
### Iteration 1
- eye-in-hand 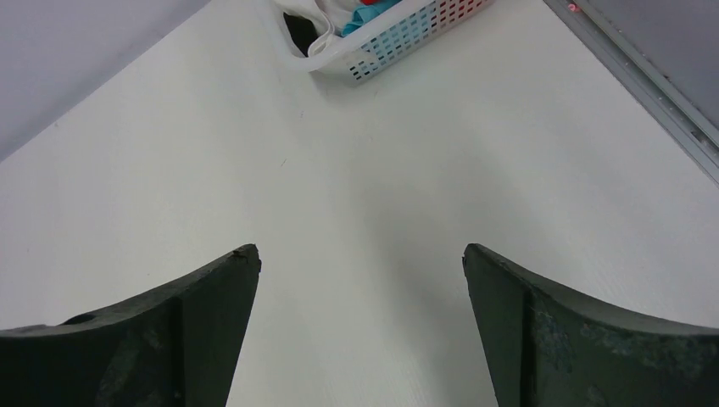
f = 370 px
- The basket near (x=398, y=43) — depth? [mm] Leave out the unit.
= 366
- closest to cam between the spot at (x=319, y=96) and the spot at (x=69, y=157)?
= spot at (x=319, y=96)

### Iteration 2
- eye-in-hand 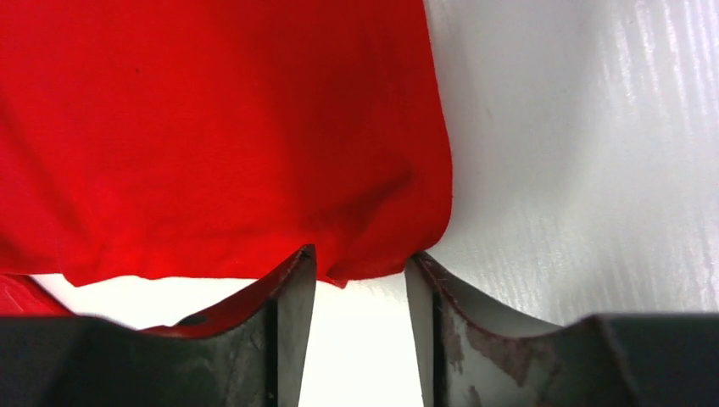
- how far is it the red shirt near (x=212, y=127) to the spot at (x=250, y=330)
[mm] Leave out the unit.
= 106
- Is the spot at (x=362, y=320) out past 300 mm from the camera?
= no
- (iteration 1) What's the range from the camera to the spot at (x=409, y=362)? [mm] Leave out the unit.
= 336
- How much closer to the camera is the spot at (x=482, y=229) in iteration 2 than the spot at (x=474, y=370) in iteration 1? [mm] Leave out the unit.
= 181
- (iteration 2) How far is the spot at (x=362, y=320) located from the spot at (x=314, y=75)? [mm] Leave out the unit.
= 117
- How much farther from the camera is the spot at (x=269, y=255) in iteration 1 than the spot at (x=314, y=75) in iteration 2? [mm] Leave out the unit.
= 286
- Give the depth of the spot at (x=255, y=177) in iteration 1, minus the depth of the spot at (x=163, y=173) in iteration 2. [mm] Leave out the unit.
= 277
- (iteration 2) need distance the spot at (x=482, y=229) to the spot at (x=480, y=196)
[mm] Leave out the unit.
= 14
